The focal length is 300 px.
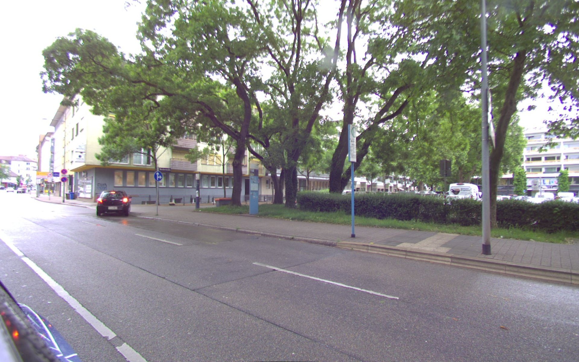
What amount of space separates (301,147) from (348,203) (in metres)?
4.64

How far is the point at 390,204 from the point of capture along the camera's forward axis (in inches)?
551

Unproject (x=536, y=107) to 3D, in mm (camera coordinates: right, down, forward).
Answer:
(13193, -3702, 15789)

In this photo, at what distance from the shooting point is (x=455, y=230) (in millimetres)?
10178

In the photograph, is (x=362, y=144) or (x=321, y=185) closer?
(x=362, y=144)

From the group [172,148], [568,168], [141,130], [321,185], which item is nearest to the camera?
[141,130]

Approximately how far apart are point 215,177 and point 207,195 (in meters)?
2.88

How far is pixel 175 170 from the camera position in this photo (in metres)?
37.4

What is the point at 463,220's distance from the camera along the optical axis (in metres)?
12.4

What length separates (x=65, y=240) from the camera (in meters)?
8.68

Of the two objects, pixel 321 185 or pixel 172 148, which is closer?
pixel 172 148

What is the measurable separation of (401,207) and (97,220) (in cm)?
1490

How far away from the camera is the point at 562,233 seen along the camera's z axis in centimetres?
1020

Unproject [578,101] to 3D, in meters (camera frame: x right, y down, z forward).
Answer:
(13.16, -3.43, 13.47)

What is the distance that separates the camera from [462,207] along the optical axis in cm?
1226

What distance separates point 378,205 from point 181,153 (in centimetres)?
3111

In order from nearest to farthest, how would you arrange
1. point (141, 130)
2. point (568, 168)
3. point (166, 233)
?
point (166, 233) → point (141, 130) → point (568, 168)

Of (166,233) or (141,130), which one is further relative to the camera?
(141,130)

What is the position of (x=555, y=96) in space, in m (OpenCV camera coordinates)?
(11.27, -3.40, 12.53)

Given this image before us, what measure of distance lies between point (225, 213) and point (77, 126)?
29271 mm

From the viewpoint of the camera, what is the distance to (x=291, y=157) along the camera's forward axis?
20.1 metres

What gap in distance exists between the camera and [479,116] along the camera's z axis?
859 inches

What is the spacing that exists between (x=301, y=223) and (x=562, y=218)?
9.22 meters
